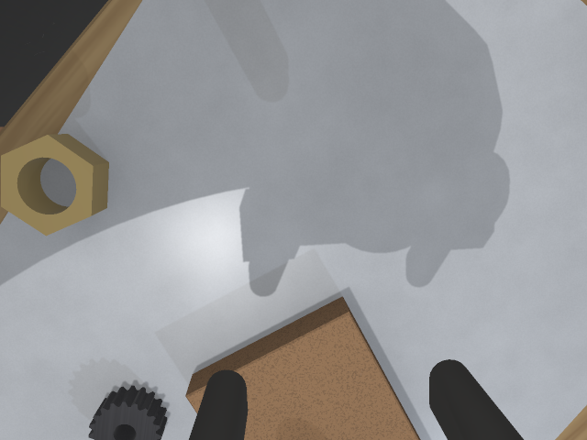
how far the gear at pixel 130,412 from the nut at pixel 31,193
A) 174 mm B) 261 mm C) 116 mm D) 77 mm
C
How far from the camera would you say the gear at pixel 130,412 is?
A) 230 mm B) 90 mm C) 144 mm D) 57 mm
A
Tell me how far into the scene the nut at pixel 31,193 sits, measured from the camera.
A) 22 mm B) 47 mm C) 100 mm D) 211 mm
D
What's the 3D distance the box at pixel 314,383 to pixel 529,26?
A) 197 mm B) 136 mm
A
Depth estimate for pixel 529,26, please.
A) 390 mm B) 216 mm
B
Please compute the straight-line distance between pixel 325,266 and pixel 415,60.
A) 108 mm B) 336 mm C) 157 mm D) 230 mm
A
I want to know how far pixel 325,266 is from the camera.
A) 467 mm B) 235 mm C) 927 mm
B
